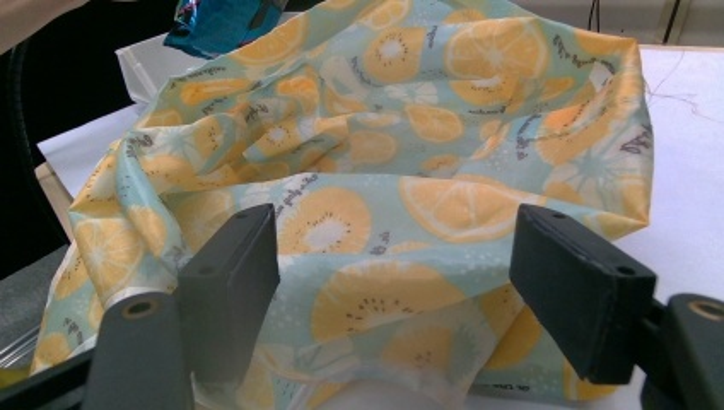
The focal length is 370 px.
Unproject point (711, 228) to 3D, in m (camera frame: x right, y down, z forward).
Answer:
(0.196, 0.013, 0.207)

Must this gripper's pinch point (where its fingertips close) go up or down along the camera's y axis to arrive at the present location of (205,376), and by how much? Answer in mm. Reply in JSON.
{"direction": "down", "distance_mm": 26}

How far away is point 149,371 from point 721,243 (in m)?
0.267

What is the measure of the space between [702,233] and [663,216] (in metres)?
0.019

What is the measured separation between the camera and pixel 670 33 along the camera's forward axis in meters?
1.209

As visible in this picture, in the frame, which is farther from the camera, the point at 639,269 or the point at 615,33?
the point at 615,33

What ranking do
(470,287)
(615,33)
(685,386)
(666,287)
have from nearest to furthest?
(685,386) → (470,287) → (666,287) → (615,33)

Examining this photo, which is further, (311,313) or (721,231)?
(721,231)

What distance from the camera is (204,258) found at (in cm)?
7.3

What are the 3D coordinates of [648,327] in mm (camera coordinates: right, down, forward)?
(51, 22, 65)

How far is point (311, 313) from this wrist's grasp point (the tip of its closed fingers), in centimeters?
3.7

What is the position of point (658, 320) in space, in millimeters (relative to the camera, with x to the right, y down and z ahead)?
(54, 21, 67)

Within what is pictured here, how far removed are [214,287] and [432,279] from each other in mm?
74

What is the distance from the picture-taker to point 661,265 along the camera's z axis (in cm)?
19.5

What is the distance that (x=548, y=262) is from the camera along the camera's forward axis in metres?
0.081

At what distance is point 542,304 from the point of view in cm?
8.4

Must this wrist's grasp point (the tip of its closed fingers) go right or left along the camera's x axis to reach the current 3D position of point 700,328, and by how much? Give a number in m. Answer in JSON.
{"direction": "right", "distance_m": 0.043}

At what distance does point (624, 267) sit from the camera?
0.067 metres

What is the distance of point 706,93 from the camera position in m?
0.306

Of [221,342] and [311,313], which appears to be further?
[311,313]

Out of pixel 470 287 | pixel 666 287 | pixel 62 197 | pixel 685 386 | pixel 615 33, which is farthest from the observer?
pixel 615 33

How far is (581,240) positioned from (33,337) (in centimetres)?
163.4

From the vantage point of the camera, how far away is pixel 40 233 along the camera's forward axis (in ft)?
4.105

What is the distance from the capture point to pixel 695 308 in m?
0.061

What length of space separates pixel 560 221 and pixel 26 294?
1.824 m

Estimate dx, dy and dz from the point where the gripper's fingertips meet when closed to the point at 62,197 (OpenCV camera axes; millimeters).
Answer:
(-330, -14, 283)

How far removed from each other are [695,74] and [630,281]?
389 mm
